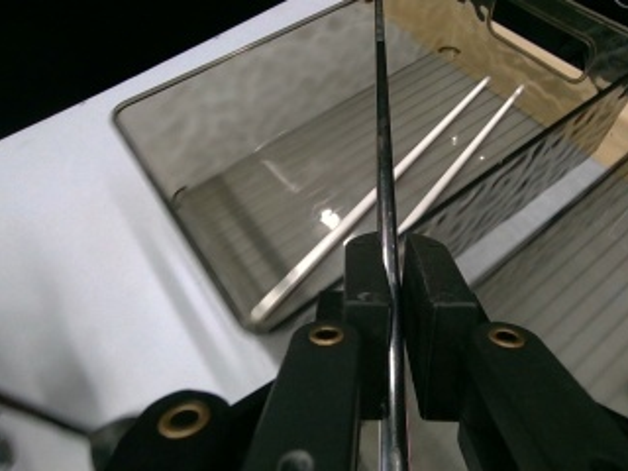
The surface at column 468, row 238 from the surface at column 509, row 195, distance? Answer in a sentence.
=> The Euclidean distance from the surface at column 468, row 238 to the surface at column 509, row 195 measures 0.032 metres.
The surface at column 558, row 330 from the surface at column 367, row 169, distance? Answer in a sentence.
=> The Euclidean distance from the surface at column 558, row 330 to the surface at column 367, row 169 measures 0.151 metres.
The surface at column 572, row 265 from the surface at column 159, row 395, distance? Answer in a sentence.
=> The Euclidean distance from the surface at column 572, row 265 to the surface at column 159, row 395 measures 0.238 metres.
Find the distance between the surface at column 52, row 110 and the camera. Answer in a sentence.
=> Along the camera's viewing axis, the surface at column 52, row 110 is 0.391 metres out.
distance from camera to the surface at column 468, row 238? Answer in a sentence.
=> In camera coordinates, the surface at column 468, row 238 has a depth of 0.235 metres.
